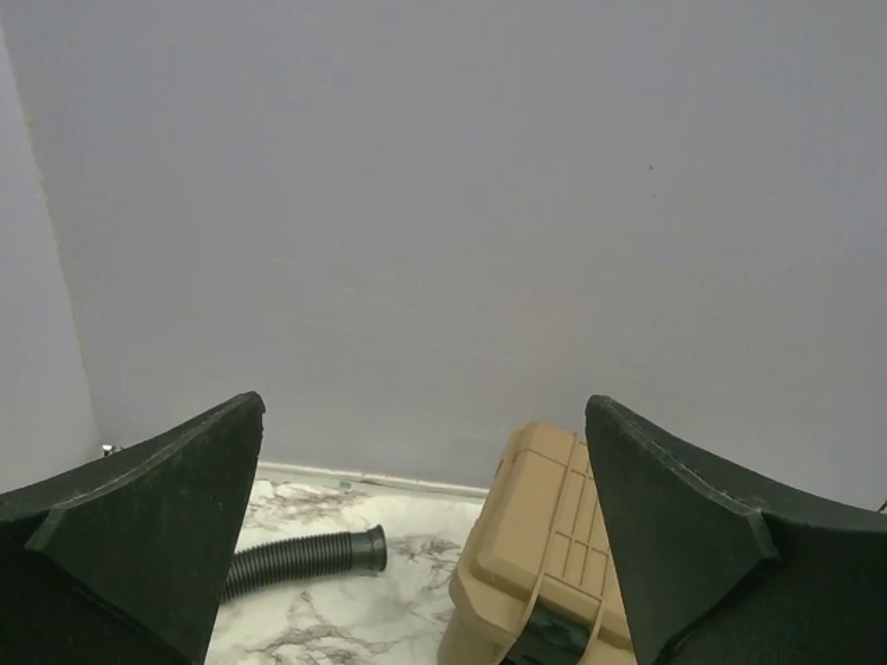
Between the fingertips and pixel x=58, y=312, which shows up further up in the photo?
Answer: pixel x=58, y=312
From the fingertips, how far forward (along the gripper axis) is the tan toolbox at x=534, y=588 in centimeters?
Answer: 5.1
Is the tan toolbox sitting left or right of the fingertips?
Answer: right
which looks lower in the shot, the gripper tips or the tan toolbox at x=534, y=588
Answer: the tan toolbox at x=534, y=588
